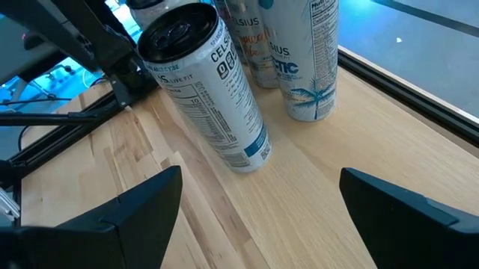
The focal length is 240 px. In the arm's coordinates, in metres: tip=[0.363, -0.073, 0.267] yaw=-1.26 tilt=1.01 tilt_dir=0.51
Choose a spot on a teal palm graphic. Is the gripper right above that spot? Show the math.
Teal palm graphic: at (318, 96)
Where the gripper would land: (302, 238)
Error right in the image ≈ 0.036 m
Error up in the image ≈ 0.116 m
Image right, in the arm's axes = (cos(yaw), sin(yaw)) = (cos(-1.26), sin(-1.26)) = (0.306, -0.952)
Image up, in the arm's axes = (-sin(yaw), cos(yaw)) = (0.952, 0.306)
Move = error right × image right + error up × image up = 0.036 × (0.306, -0.952) + 0.116 × (0.952, 0.306) = (0.121, 0.001) m
Target = tip + move = (0.363, -0.073) + (0.121, 0.001) = (0.484, -0.072) m
Length of the move = √(0.121² + 0.001²) = 0.121 m
Lined up (within 0.02 m)? 0.121 ≥ 0.02, so no
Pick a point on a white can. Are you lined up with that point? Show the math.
White can: at (248, 26)
Where the gripper would land: (302, 238)
Error right in the image ≈ -0.016 m
Error up in the image ≈ 0.173 m
Image right, in the arm's axes = (cos(yaw), sin(yaw)) = (cos(-1.26), sin(-1.26)) = (0.306, -0.952)
Image up, in the arm's axes = (-sin(yaw), cos(yaw)) = (0.952, 0.306)
Move = error right × image right + error up × image up = -0.016 × (0.306, -0.952) + 0.173 × (0.952, 0.306) = (0.160, 0.068) m
Target = tip + move = (0.363, -0.073) + (0.160, 0.068) = (0.523, -0.005) m
Length of the move = √(0.160² + 0.068²) = 0.174 m
Lined up (within 0.02 m)? 0.174 ≥ 0.02, so no
